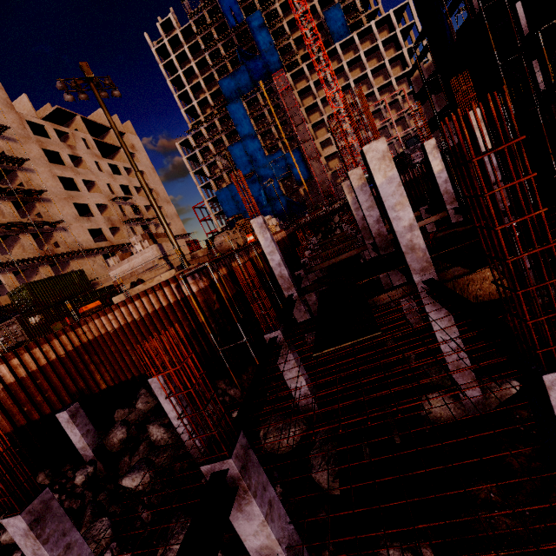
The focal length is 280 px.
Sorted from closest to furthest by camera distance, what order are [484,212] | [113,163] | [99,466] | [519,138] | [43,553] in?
[519,138] → [484,212] → [43,553] → [99,466] → [113,163]

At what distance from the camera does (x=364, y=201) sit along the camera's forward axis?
493 inches

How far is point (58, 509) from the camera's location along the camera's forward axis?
6.20 m

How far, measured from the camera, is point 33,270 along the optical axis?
3219cm

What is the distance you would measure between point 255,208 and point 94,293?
85.1 feet

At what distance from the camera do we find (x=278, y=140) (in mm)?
67688

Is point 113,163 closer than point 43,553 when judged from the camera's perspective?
No

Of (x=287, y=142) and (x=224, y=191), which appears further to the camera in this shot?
(x=224, y=191)

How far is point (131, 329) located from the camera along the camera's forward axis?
15898mm

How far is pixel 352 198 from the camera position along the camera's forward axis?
17266 mm

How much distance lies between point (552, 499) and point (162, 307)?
15.7 m

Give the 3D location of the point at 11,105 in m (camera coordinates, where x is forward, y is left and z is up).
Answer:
(36.31, 34.78, 22.53)

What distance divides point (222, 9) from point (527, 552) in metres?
92.7

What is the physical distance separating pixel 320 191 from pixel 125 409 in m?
64.6

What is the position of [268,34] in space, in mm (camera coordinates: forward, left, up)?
(65062, 2135, 57031)

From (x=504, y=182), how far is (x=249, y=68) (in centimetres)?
8150

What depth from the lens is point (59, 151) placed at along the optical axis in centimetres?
4056

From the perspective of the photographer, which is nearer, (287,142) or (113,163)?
(113,163)

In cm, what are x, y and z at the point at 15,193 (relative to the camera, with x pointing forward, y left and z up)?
(3039, 2873, 926)

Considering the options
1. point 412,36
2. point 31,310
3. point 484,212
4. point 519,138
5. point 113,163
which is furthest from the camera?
point 412,36

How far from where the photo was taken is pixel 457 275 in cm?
821

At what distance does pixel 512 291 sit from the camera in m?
3.29

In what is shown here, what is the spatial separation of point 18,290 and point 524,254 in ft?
111
